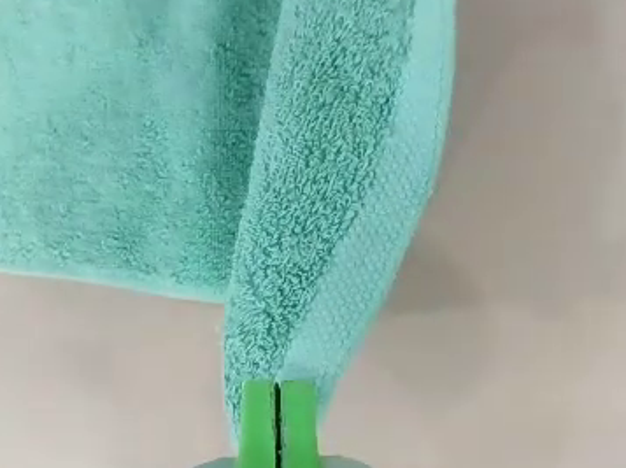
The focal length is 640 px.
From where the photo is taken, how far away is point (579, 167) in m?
0.227

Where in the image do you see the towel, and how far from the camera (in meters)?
(158, 85), 0.251 meters

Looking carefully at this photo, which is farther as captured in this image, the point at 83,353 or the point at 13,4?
the point at 83,353

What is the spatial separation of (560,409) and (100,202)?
0.728ft

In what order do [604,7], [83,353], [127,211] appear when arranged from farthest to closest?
[83,353] > [127,211] > [604,7]

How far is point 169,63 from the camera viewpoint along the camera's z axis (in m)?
0.247

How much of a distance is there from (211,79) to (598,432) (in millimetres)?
225

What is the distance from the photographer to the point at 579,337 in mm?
246

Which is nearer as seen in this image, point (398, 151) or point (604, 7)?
point (398, 151)

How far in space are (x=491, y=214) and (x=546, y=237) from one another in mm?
24

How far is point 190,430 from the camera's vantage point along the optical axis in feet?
0.983

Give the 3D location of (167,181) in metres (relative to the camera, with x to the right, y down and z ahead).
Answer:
(-0.061, -0.022, 0.263)

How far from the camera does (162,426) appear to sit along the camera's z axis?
11.93 inches

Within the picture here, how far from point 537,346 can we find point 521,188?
67 mm

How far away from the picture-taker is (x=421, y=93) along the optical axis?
0.152 meters

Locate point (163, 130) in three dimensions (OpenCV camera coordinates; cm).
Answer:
(-6.1, -4.3, 25.6)

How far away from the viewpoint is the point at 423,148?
0.154 metres

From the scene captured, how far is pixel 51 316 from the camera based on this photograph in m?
0.298
